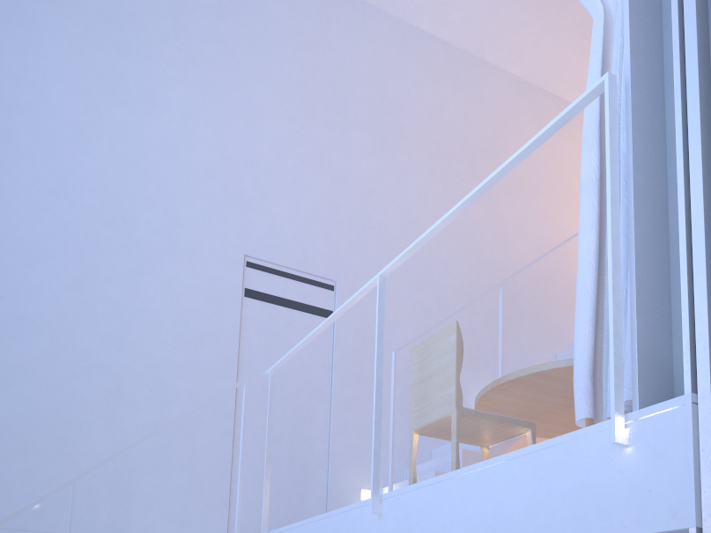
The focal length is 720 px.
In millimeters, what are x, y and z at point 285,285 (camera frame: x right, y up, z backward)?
(-260, -73, -2866)

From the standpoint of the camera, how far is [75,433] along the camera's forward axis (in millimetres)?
2260

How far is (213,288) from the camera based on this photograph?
8.89ft

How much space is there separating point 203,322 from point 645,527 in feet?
6.53

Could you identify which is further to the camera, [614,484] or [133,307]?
[133,307]

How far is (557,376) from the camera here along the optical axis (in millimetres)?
1728

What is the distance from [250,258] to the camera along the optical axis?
284cm

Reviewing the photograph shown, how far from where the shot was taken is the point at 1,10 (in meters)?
2.78

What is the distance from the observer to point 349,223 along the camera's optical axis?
3.12 metres

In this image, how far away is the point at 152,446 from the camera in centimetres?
235

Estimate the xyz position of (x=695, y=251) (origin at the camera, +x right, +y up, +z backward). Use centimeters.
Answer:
(42, 1, -95)

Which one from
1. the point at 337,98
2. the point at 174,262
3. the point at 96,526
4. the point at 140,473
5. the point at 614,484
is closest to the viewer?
the point at 614,484

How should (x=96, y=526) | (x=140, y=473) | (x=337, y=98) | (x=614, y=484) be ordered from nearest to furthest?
(x=614, y=484) < (x=96, y=526) < (x=140, y=473) < (x=337, y=98)

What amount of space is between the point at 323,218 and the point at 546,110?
146 centimetres

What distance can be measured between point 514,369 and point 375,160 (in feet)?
3.39

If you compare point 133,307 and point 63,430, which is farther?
point 133,307

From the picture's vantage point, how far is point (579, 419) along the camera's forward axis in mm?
1191

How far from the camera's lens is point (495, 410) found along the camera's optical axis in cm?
196

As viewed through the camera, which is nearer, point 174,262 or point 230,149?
point 174,262

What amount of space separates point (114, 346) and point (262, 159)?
968 millimetres

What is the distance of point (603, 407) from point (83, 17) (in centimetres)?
241

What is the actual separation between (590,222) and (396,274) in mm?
1844

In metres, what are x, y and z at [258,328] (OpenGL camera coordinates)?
(-0.35, -0.22, -2.73)
